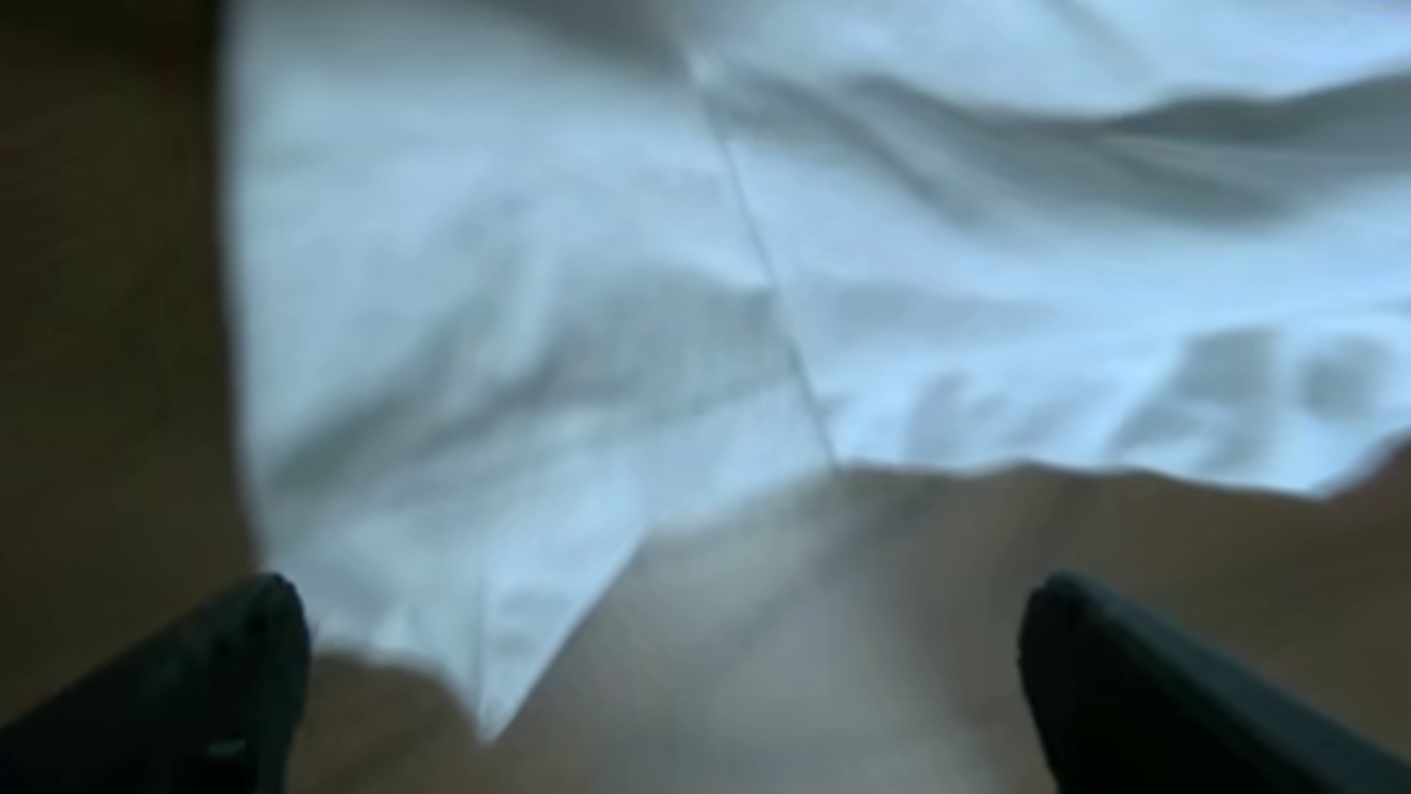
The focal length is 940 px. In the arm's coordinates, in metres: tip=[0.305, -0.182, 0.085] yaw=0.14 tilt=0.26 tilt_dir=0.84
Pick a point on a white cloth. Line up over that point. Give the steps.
White cloth: at (959, 119)
Spot straight below the gripper: (569, 328)
Offset right in the picture ≈ 0.076 m
Offset up in the picture ≈ 0.040 m
Picture right, in the arm's axes = (cos(yaw), sin(yaw)) = (cos(0.14), sin(0.14)) = (0.990, 0.140)
Picture up, in the arm's axes = (-sin(yaw), cos(yaw)) = (-0.140, 0.990)
Move = offset right · picture right + offset up · picture up = 0.076 · (0.990, 0.140) + 0.040 · (-0.140, 0.990) = (0.070, 0.050) m
Target = tip + move = (0.305, -0.182) + (0.070, 0.050) = (0.375, -0.132) m
Length of the move = √(0.070² + 0.050²) = 0.086 m
Lined up before moving (within 0.02 m)? 0.086 ≥ 0.02, so no
